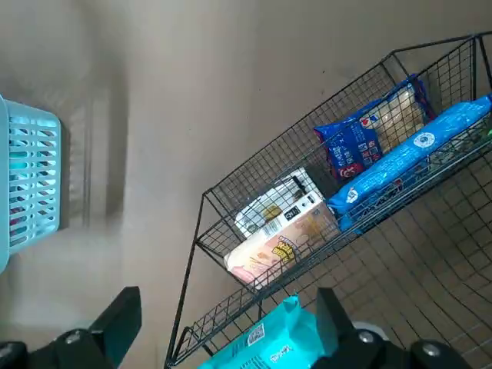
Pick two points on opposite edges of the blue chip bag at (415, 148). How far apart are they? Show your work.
Real size ≈ 20.9 cm
Edges: (337, 214), (474, 100)
Size in pixels = sqrt((474 - 337)^2 + (214 - 100)^2) = 178 px
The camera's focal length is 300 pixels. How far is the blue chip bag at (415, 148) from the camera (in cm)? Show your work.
Depth = focal length * real size / size in pixels = 300 * 20.9 / 178 = 35.2 cm
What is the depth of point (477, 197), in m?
0.543
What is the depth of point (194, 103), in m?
0.583
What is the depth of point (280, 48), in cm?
55.3
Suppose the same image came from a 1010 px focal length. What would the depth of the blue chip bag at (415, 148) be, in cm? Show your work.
Depth = focal length * real size / size in pixels = 1010 * 20.9 / 178 = 118.6 cm
